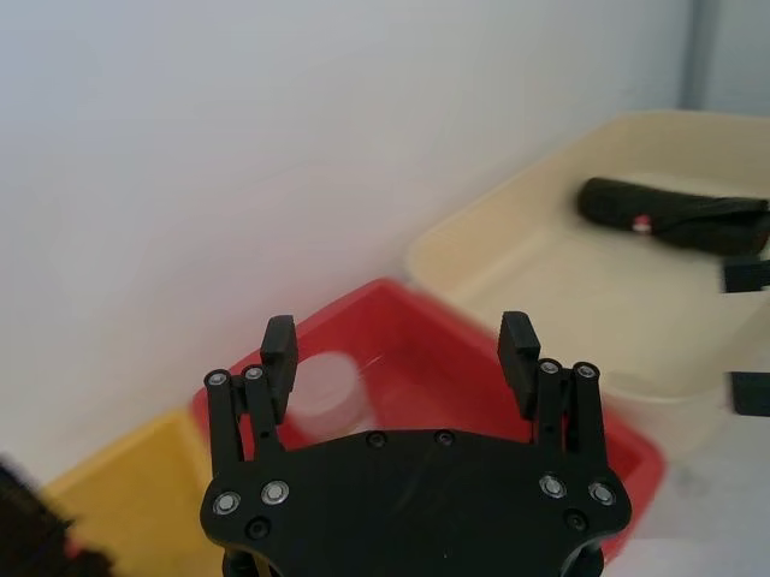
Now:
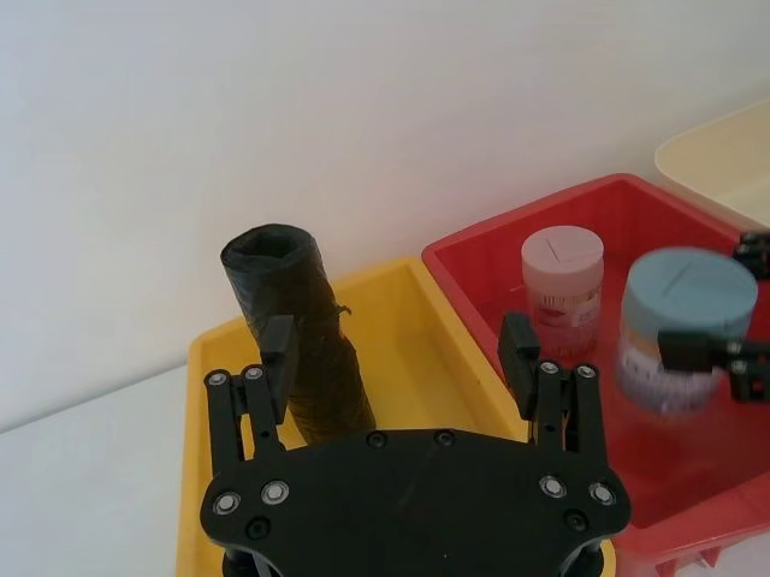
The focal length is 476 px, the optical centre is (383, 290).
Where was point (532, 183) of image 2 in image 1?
[306, 293]
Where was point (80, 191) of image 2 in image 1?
out of view
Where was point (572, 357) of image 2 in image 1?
hidden
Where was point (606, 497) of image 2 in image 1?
on the gripper
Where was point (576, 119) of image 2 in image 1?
[334, 228]
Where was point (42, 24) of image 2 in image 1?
out of view
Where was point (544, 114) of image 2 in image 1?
[299, 230]
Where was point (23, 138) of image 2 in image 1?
out of view
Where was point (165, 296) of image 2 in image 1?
out of view
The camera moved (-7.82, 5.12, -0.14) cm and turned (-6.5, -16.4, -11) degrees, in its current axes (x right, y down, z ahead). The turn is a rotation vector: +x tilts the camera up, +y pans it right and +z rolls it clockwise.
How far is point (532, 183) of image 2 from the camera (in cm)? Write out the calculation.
In image 1: (306, 293)
Lens distortion: small
Without the rotation = (306, 293) rotated by (6.5, 16.4, 11) degrees = (449, 237)
Parallax in x = 449 − 532 = -83 px
Pixels from centre = 449 − 383 = 66 px
Depth = (focal length × move right − pixels from centre × move ahead) ÷ parallax = (476 × (-7.82) − 66 × (-0.14)) ÷ (-83) = (-3722.32 − (-9.24)) ÷ (-83) = -3713.08 ÷ (-83) = 44.7 cm
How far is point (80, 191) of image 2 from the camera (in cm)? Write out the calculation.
In image 1: out of view, so can't triangulate
Estimated depth ≈ 32.0 cm
